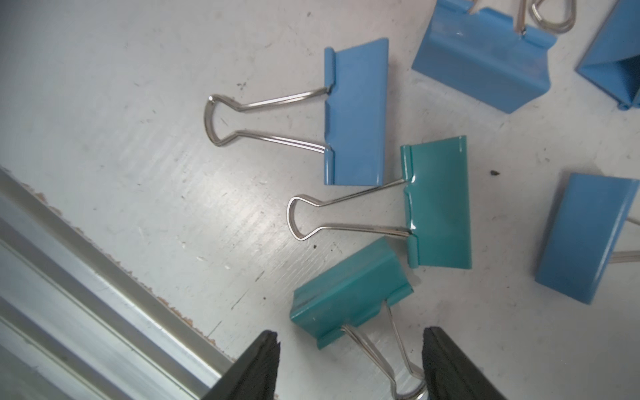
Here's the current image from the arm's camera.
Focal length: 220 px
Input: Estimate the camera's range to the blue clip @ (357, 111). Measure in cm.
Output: Depth: 8.9 cm.
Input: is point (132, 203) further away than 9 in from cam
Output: no
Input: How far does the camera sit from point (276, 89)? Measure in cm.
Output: Its depth is about 9.8 cm.
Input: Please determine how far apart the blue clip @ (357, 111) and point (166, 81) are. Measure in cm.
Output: I get 8.4 cm.
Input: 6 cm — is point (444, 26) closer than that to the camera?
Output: no
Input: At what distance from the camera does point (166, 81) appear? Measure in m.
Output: Roughly 0.097 m from the viewpoint.
